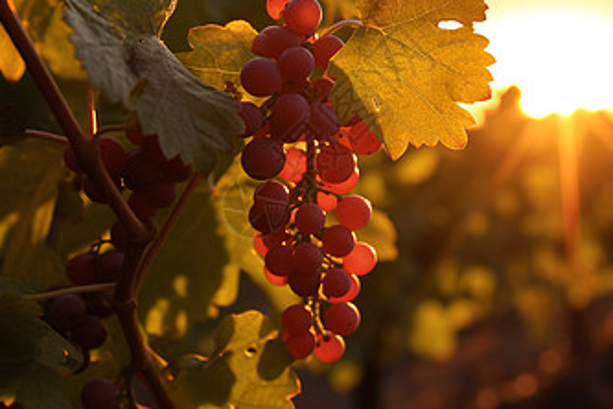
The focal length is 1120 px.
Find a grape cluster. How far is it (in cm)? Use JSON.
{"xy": [304, 177], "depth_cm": 45.5}
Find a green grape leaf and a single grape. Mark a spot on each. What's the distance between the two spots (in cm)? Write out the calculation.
Green grape leaf: at (146, 61), depth ≈ 40.9 cm
Single grape: at (289, 116), depth ≈ 42.8 cm
Difference across the image ≈ 5.5 cm
Depth difference = 42.8 - 40.9 = 1.9 cm
Total distance = √(difference across the image² + depth difference²) = √(5.5² + 1.9²) = 5.8 cm
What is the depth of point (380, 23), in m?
0.454
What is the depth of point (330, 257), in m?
0.483
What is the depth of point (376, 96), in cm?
45.4
